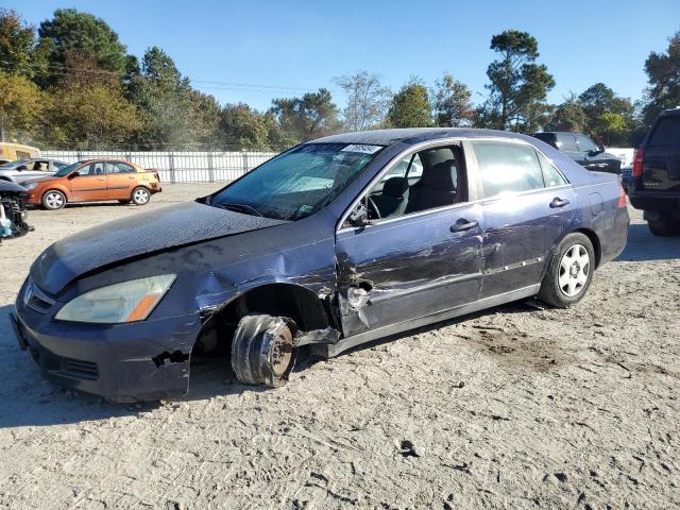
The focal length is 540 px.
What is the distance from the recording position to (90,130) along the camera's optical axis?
3916 cm

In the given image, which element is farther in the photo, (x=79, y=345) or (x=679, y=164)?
(x=679, y=164)

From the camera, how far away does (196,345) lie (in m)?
3.27

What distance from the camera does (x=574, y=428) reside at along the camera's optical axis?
2828 millimetres

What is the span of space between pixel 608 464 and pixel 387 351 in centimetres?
165

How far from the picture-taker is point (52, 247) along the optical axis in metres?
3.60

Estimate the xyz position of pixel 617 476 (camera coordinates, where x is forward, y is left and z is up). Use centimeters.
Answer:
(242, -124, -99)

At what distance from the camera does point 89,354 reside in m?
2.76

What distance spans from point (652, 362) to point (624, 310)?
3.94ft

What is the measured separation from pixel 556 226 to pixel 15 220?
8176mm

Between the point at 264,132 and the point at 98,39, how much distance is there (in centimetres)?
1823

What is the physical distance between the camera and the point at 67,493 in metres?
2.32

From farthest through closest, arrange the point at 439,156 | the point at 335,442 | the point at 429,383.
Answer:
the point at 439,156 > the point at 429,383 > the point at 335,442

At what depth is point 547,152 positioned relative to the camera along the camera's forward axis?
15.6ft

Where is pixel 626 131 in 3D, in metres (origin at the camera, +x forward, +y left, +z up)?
(56.34, -29.62, 12.81)

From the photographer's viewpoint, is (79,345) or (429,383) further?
(429,383)

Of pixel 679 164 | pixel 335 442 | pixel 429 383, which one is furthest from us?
pixel 679 164

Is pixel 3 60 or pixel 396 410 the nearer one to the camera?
pixel 396 410

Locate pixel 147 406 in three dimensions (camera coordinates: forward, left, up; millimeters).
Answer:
(3064, 1085, -852)

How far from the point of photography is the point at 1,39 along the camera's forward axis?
3844cm

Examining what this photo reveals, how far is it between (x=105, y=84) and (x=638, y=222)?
45298 mm

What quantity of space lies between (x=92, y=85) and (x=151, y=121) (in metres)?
5.03

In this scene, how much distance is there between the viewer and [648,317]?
4.61 metres
